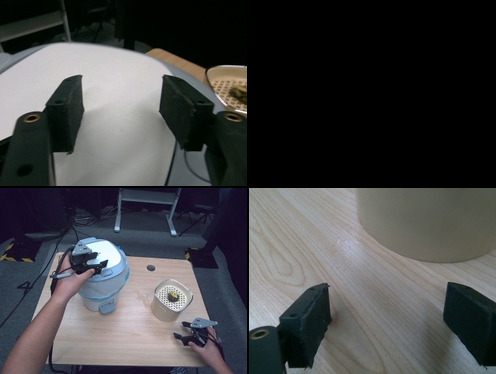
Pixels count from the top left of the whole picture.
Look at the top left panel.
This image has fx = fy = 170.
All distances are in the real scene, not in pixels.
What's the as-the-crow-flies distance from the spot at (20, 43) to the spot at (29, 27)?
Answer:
29.5 centimetres
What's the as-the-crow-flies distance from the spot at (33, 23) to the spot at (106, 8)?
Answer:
81.7 centimetres
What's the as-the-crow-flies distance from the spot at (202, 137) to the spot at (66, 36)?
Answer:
222.5 centimetres
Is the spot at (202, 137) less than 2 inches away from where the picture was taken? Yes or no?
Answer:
No
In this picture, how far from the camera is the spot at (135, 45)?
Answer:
186.3 centimetres
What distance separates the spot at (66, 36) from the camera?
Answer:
204.9 centimetres
